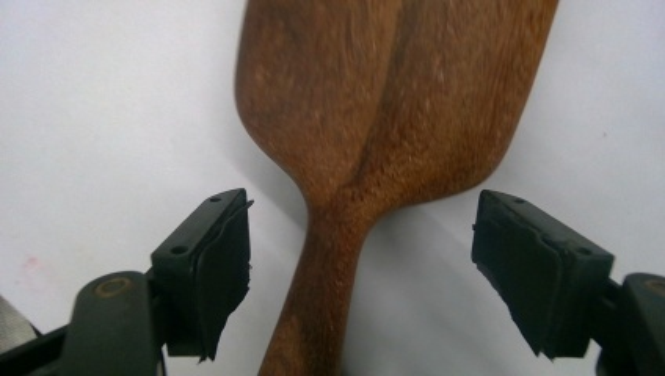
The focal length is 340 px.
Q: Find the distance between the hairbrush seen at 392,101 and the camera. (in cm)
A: 8.6 centimeters
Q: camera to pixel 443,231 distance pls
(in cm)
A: 12.4 centimeters
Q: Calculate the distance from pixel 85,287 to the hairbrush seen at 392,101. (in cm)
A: 7.6 centimeters
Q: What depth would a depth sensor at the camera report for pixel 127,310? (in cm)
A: 5.5 centimeters
